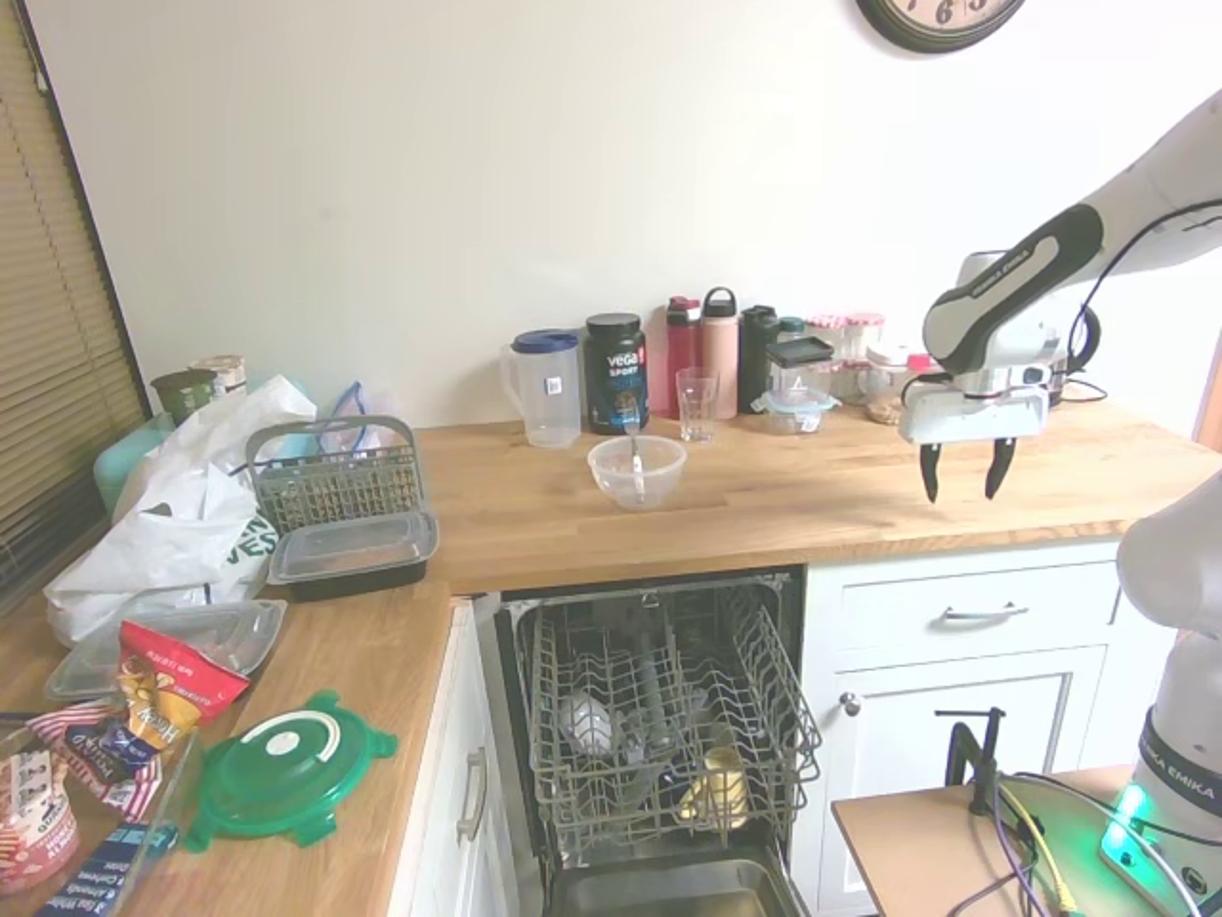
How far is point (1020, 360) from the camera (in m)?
0.885
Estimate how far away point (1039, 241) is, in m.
0.756
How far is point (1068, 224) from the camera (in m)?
0.724
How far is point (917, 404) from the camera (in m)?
1.015
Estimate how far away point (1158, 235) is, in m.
0.680
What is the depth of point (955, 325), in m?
0.862
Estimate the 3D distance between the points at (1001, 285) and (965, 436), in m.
0.290
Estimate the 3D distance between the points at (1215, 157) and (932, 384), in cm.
43.6
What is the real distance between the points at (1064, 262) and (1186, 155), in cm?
12.5
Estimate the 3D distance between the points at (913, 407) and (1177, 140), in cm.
43.1
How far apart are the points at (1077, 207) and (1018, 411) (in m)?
0.371
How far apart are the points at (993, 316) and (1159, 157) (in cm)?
20.1
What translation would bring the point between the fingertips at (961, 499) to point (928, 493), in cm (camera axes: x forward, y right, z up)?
-0.7, -5.0, 0.9
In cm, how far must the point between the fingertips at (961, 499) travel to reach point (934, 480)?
6.4
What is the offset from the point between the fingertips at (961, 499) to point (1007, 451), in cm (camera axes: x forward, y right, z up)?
-3.5, 4.8, 6.9
